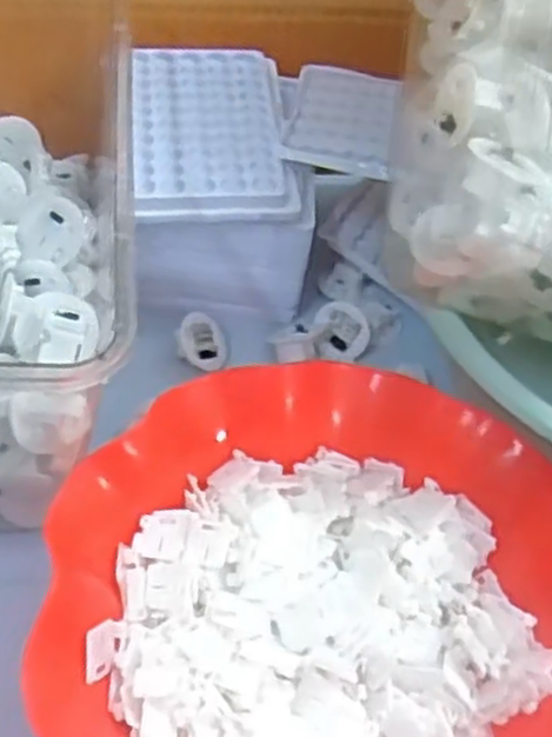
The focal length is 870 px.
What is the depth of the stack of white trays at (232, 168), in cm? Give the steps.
Endpoints: (224, 48), (224, 305)
Physical size ≈ 14.5 cm
Size in the image = 305 - 48 = 257 px
Depth = focal length · physical size / size in the image = 870 · 14.5 / 257 = 49.1 cm
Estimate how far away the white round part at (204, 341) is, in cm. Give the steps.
Endpoints: (202, 312), (202, 371)
Physical size ≈ 3.2 cm
Size in the image = 371 - 312 = 59 px
Depth = focal length · physical size / size in the image = 870 · 3.2 / 59 = 47.2 cm
